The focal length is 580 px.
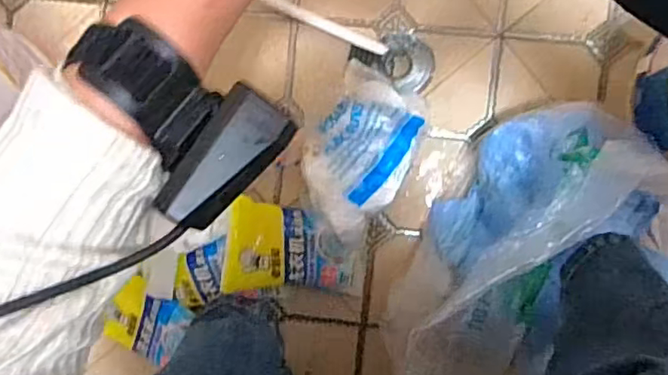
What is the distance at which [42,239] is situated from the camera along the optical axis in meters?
0.232

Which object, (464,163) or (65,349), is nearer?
(65,349)

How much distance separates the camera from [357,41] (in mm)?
594

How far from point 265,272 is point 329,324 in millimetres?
109

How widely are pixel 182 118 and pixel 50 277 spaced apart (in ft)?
0.282

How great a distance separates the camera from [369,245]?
615 mm

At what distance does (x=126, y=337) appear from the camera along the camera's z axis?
63.4 centimetres

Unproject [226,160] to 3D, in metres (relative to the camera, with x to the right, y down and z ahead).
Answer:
(-0.048, -0.012, 0.259)

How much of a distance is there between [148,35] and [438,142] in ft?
1.301

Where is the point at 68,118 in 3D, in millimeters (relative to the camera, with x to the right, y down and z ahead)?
(-107, -28, 235)

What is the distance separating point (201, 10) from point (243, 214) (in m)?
0.333

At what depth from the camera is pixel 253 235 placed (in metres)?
0.568

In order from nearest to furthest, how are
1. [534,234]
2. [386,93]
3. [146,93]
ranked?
[146,93] → [534,234] → [386,93]

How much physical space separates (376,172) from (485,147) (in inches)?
4.38

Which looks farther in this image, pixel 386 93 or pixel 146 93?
pixel 386 93

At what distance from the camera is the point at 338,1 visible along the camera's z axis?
602 millimetres

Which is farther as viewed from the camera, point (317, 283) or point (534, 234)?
point (317, 283)

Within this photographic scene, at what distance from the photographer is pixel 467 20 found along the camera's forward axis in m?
0.592

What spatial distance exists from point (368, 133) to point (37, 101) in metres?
0.379

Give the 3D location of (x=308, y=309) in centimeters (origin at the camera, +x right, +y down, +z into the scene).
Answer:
(-2.7, 13.1, 62.6)

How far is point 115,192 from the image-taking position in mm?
246

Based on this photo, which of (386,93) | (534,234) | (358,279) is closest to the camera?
(534,234)

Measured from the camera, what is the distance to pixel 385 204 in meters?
0.606
